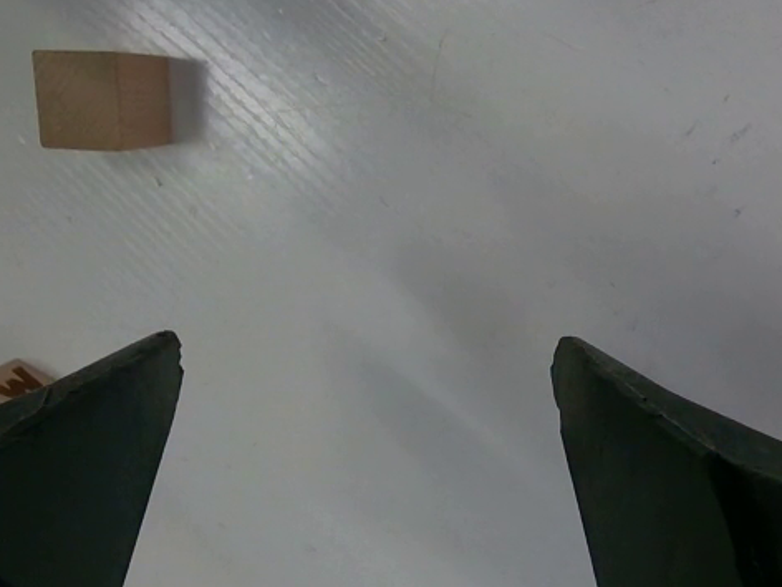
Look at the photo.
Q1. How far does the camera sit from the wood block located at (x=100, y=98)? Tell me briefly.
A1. Maybe 8 inches.

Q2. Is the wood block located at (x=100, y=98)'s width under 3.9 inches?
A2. yes

